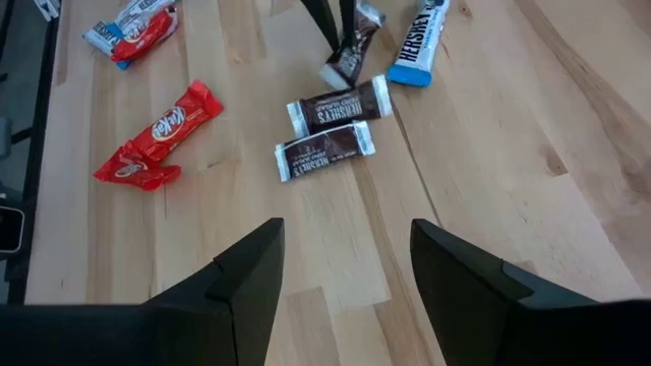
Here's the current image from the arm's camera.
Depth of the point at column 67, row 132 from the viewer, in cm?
Looks like 35.8 centimeters.
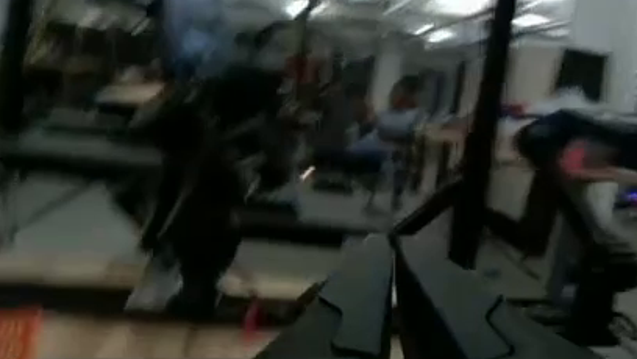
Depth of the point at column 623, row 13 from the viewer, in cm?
Looks like 391.0 centimeters.
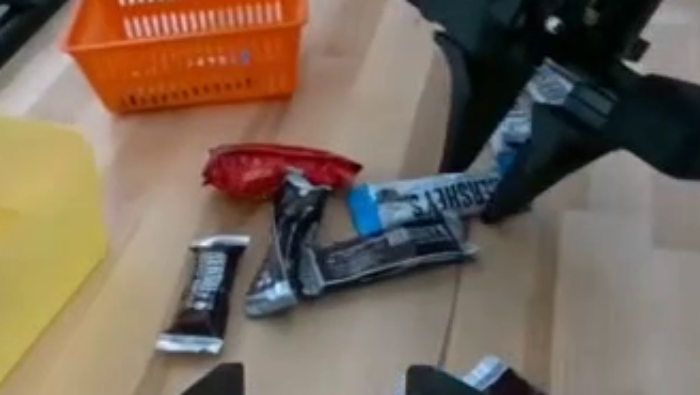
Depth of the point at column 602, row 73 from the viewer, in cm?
Looks like 31.8 centimeters.
